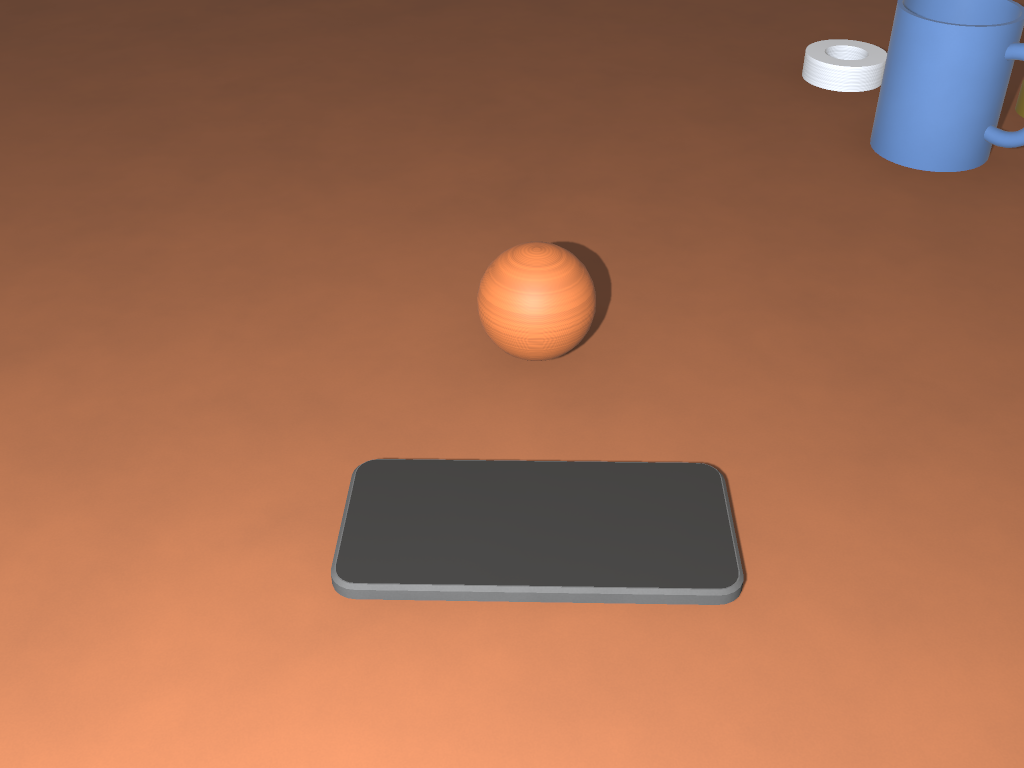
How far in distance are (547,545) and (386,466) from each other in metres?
0.081

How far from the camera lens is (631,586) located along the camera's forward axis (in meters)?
0.402

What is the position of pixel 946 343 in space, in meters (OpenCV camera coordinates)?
(0.215, -0.020, 0.543)

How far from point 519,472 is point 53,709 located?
0.193 metres

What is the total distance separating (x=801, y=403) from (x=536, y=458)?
0.420 feet

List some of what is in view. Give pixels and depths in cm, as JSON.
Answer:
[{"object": "ball", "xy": [536, 301], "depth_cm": 49.6}]

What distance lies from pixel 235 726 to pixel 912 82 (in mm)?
552

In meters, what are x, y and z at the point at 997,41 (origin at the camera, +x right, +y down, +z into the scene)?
(0.288, -0.203, 0.652)

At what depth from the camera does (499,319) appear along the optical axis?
0.504 meters

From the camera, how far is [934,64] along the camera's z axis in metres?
0.665

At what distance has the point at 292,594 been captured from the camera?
0.411m

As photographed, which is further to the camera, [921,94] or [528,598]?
[921,94]

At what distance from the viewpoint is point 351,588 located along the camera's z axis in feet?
1.327

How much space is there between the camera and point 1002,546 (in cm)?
42.9

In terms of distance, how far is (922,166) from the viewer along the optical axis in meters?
0.701

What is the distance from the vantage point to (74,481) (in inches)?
18.28

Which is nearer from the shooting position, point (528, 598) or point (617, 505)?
point (528, 598)

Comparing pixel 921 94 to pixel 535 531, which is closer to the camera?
pixel 535 531
